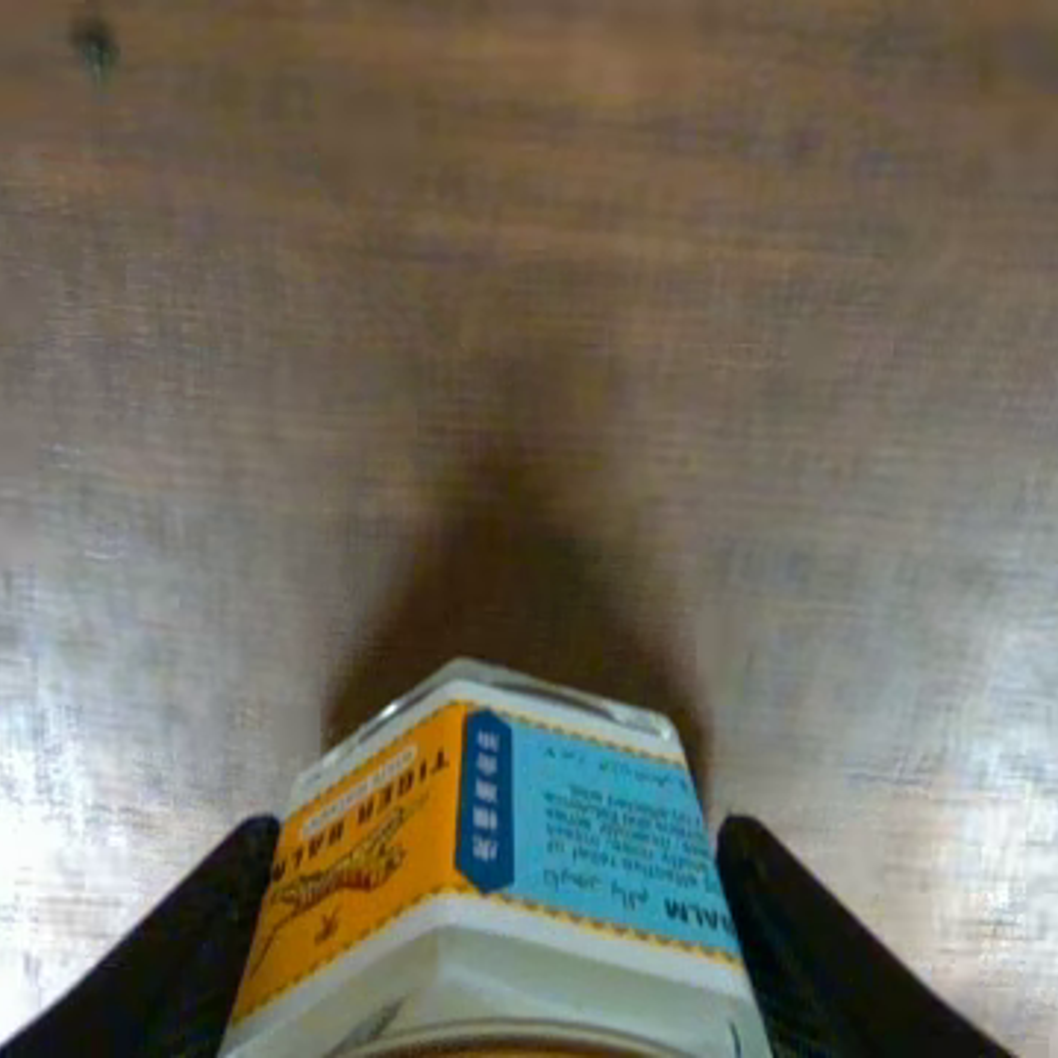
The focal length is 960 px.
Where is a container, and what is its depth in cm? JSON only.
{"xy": [498, 915], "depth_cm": 6.4}
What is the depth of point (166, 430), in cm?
8.8
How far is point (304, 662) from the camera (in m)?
0.10
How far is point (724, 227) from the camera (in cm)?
7.8
